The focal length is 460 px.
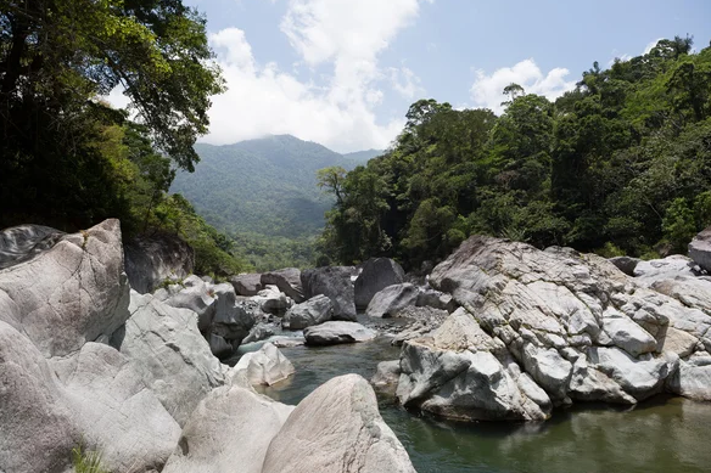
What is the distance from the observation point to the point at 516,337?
1156cm

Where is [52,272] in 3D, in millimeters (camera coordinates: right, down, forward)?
(-4332, 524, 6566)

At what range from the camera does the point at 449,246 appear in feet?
150

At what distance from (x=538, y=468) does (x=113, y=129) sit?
2056cm

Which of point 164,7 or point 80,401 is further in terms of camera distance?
point 164,7

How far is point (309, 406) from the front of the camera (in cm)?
516

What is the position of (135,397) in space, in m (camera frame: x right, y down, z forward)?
(-3.16, 2.31, 6.59)

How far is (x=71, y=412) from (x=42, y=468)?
26.5 inches

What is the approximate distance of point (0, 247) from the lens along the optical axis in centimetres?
721

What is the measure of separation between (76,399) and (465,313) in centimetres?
974

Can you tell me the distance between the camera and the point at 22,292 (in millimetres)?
5976

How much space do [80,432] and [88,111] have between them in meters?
13.4

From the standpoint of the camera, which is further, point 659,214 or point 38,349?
point 659,214

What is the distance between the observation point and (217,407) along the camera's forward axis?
5.88 m

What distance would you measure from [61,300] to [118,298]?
1157mm

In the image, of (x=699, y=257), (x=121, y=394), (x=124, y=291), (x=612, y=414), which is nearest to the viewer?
(x=121, y=394)

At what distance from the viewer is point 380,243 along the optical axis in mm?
55983

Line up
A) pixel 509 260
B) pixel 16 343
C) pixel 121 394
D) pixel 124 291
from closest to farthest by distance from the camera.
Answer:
pixel 16 343
pixel 121 394
pixel 124 291
pixel 509 260

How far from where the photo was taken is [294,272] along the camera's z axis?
38.5 metres

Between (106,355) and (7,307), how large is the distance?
1544mm

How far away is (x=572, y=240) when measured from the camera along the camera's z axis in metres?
34.6

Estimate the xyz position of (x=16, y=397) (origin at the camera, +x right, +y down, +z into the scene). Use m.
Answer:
(-3.46, 1.64, 4.68)

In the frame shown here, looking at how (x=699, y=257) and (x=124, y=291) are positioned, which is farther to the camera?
(x=699, y=257)
